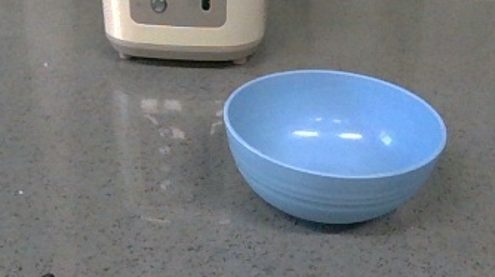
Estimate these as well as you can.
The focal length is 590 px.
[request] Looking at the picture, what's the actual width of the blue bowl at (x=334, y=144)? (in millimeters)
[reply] roughly 130 millimeters
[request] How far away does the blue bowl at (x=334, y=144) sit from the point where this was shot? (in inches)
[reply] roughly 17 inches
